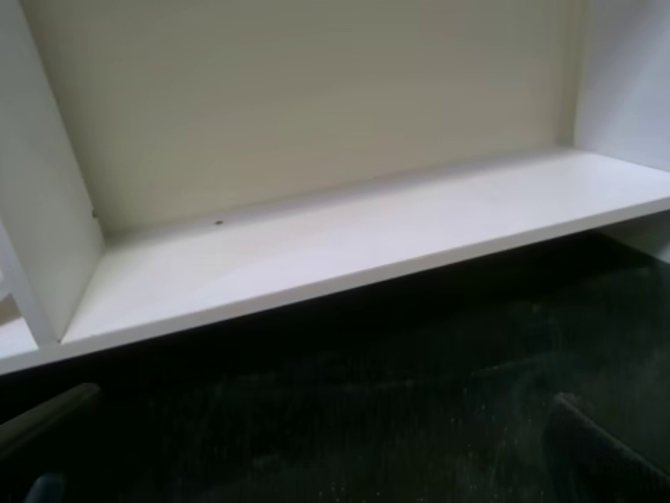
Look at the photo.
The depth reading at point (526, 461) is 26.1 centimeters.
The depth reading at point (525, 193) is 41.2 centimeters.
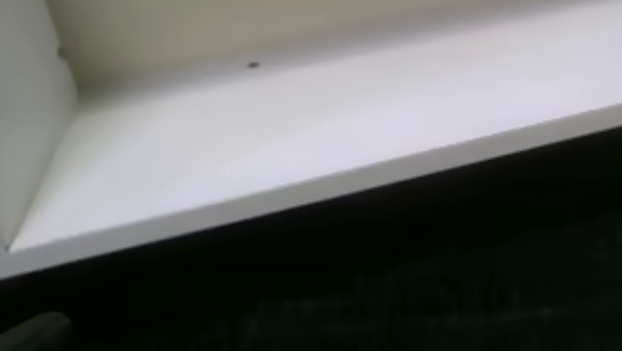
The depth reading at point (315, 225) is 42.5 centimeters.
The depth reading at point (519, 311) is 32.7 centimeters.
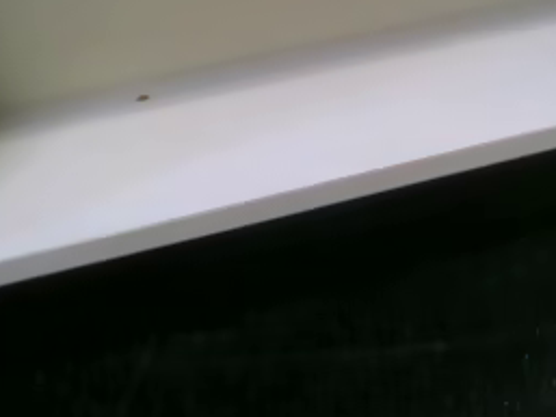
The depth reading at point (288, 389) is 32.7 centimeters.
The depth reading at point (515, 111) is 35.1 centimeters.
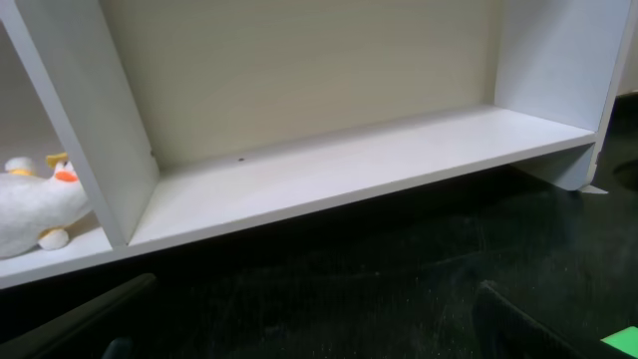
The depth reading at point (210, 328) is 30.1 centimeters.
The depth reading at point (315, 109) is 48.0 centimeters.
